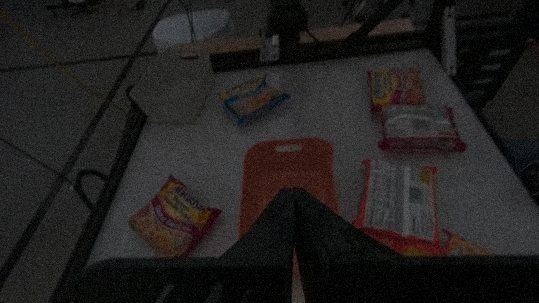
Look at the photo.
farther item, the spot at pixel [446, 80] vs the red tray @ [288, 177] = The spot at pixel [446, 80]
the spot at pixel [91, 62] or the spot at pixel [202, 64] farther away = The spot at pixel [91, 62]
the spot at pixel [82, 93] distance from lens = 88.9 inches
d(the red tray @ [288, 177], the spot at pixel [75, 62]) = 117.5 inches
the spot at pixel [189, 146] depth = 23.2 inches
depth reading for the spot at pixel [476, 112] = 21.9 inches
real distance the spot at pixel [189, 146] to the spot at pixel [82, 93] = 88.0 inches
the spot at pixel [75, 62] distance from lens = 102.1 inches
